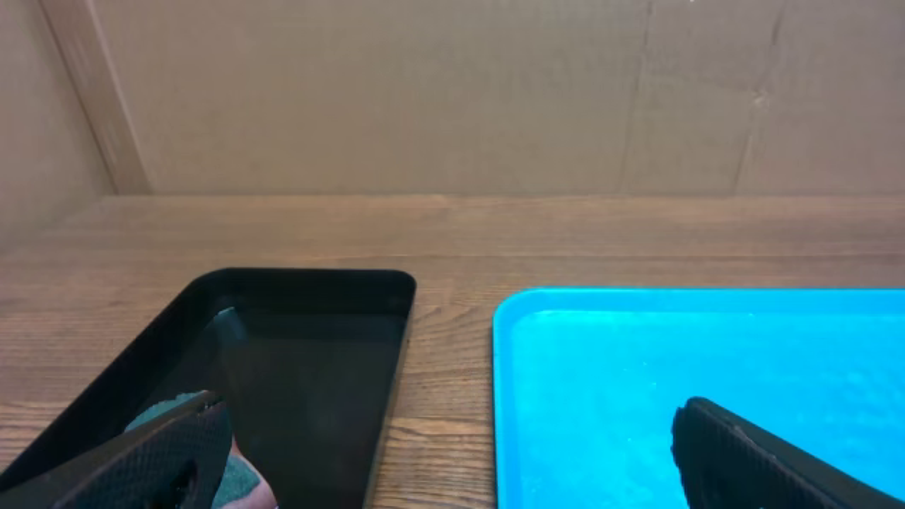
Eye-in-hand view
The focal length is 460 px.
Give the straight-line distance between the tray at <275, 337> and the tool tip. (in mm) 312 mm.
the light blue plate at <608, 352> less than 100 mm from the end effector fingertips No.
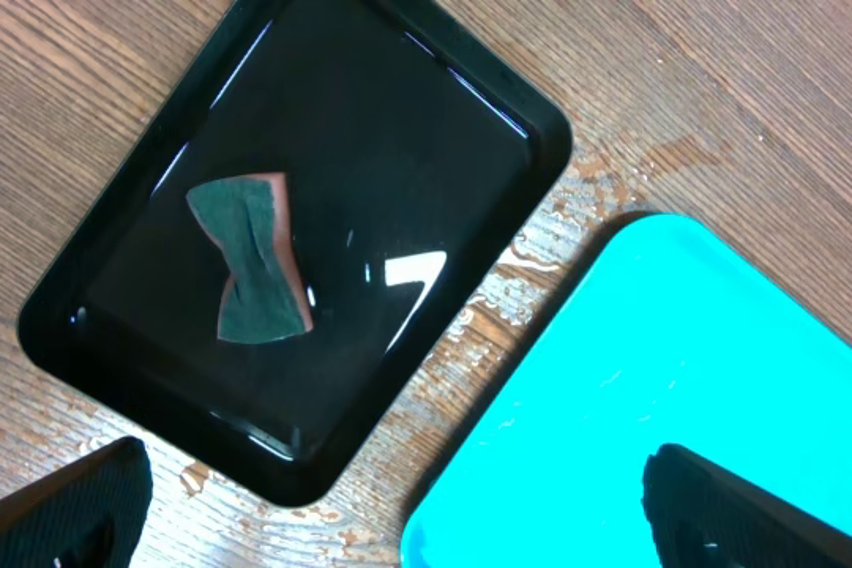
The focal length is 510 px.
Give the straight-line distance between the sponge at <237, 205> and the tool tip. (in mm) 210 mm.
the light blue plate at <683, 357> less than 100 mm from the end effector fingertips No.
